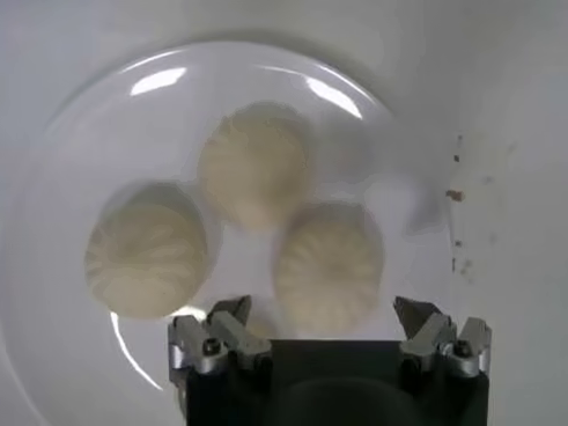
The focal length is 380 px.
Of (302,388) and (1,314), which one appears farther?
(1,314)

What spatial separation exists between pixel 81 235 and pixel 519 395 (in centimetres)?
36.3

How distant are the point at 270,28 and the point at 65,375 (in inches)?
11.74

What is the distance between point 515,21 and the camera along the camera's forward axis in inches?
11.58

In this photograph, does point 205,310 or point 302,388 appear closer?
point 302,388

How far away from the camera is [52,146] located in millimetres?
272

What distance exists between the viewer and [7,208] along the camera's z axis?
0.28 m

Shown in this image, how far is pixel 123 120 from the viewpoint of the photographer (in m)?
0.28

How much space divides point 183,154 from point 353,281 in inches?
6.19

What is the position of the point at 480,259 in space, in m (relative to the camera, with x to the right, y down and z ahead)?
(0.157, 0.037, 0.293)

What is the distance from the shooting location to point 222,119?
28.2 centimetres

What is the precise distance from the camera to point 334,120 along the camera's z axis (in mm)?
284

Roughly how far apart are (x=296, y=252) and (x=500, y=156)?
0.18m

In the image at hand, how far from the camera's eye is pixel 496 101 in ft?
0.96

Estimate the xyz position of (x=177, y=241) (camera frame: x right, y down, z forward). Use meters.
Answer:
(-0.073, 0.020, 0.267)

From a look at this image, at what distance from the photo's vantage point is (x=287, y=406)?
123mm

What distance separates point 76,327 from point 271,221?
161 mm

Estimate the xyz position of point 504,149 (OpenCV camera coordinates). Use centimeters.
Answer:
(17.8, -5.1, 29.4)

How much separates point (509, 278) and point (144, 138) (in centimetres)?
30.3

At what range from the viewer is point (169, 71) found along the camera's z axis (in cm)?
26.8

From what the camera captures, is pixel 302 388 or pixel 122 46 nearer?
pixel 302 388
